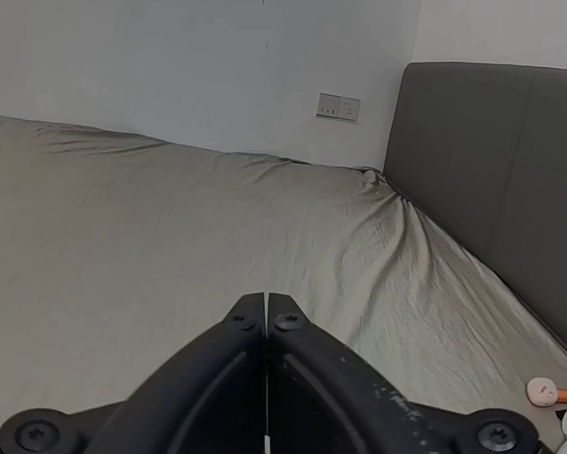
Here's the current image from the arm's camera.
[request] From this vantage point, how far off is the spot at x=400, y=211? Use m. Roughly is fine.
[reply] 1.01 meters
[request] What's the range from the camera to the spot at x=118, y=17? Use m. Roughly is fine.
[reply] 1.03 meters
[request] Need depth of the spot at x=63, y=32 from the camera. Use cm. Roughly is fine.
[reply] 102 centimeters
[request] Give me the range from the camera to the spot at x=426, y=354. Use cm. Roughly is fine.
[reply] 48 centimeters
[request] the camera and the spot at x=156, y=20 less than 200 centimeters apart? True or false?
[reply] True
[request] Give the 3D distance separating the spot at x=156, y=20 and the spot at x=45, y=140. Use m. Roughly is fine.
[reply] 0.64 meters
